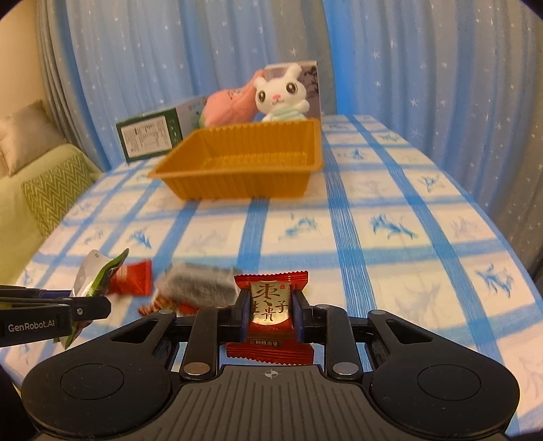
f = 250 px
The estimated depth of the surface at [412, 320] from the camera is 7.9 in.
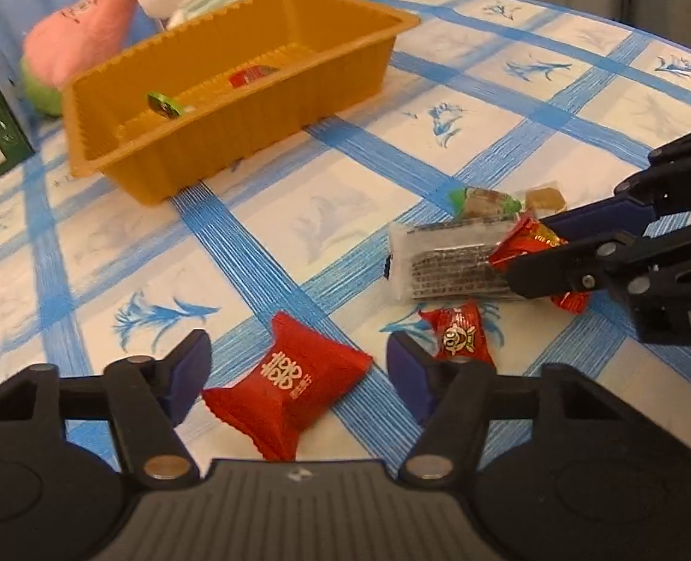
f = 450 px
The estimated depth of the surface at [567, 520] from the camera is 2.0 in.
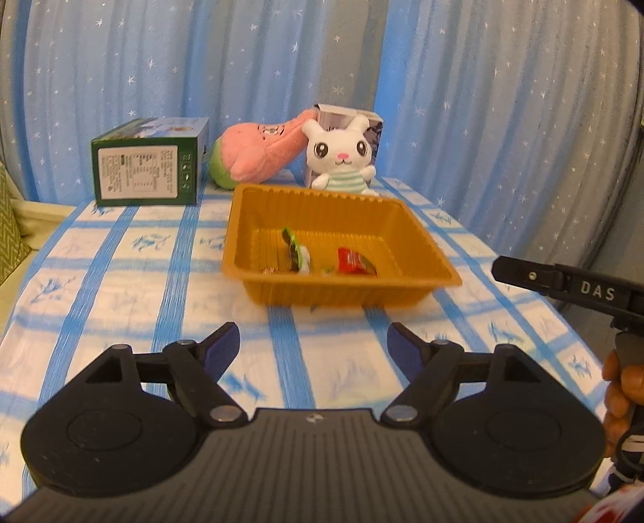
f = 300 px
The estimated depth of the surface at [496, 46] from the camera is 24.3 in.
